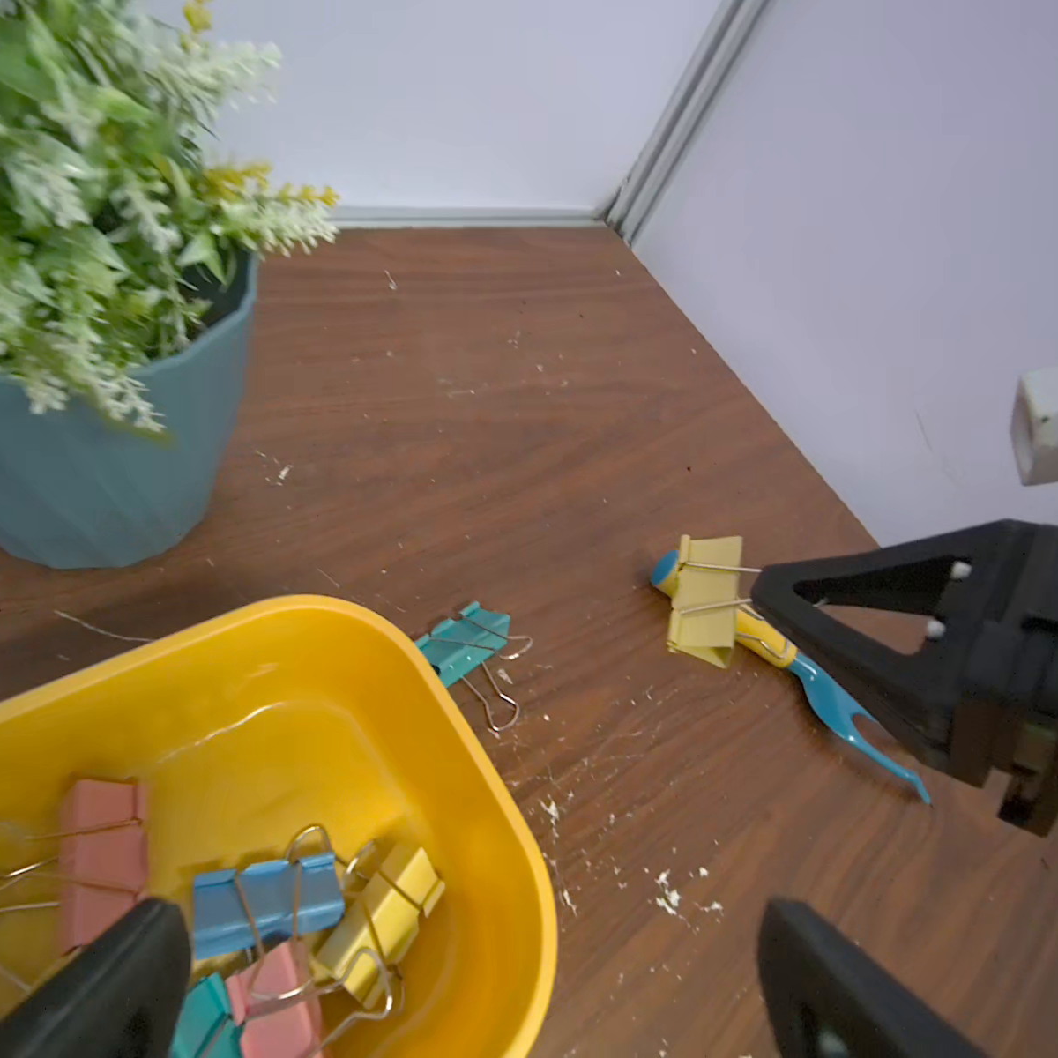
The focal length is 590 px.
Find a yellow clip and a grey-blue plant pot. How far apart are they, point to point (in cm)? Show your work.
Yellow clip: at (401, 894), depth ≈ 22.9 cm
Grey-blue plant pot: at (84, 494), depth ≈ 20.9 cm
Gap in the image plane ≈ 17.9 cm
Depth gap = 22.9 - 20.9 = 2.0 cm
Distance = √(gap in the image plane² + depth gap²) = √(17.9² + 2.0²) = 18.0 cm
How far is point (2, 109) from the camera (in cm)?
13.6
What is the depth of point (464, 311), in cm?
45.2
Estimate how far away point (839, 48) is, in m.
0.45
